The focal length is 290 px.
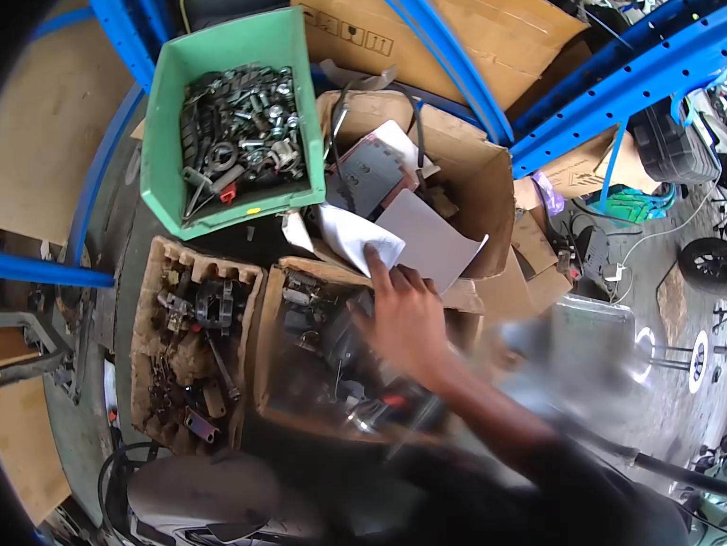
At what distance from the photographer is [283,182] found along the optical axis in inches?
14.11

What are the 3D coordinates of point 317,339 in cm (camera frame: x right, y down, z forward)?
(-8.6, 11.9, 51.8)

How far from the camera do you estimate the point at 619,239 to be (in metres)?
0.696

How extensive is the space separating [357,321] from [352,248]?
0.299 ft

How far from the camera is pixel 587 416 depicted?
0.641 metres

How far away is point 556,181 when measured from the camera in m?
0.539

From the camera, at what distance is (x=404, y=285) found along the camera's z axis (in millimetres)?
346

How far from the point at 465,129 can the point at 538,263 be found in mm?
309

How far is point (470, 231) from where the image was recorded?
1.665 ft

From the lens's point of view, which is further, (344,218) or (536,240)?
(536,240)

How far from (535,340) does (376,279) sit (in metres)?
0.533

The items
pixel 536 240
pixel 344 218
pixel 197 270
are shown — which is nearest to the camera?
pixel 344 218

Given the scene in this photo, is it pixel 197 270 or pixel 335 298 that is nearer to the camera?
pixel 197 270

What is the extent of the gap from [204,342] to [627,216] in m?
1.157

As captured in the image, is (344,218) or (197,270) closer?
(344,218)

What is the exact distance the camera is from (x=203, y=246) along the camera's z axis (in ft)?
1.703

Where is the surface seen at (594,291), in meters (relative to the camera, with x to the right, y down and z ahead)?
(0.655, 0.049, 0.640)

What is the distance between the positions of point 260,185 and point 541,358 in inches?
29.01

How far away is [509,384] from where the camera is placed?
0.634 m

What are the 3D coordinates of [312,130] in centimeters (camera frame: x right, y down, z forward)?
(-5.2, -13.6, 25.4)

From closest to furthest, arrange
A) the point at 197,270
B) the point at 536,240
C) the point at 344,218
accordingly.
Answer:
1. the point at 344,218
2. the point at 197,270
3. the point at 536,240

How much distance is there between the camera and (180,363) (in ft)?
1.377

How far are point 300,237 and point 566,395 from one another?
825mm
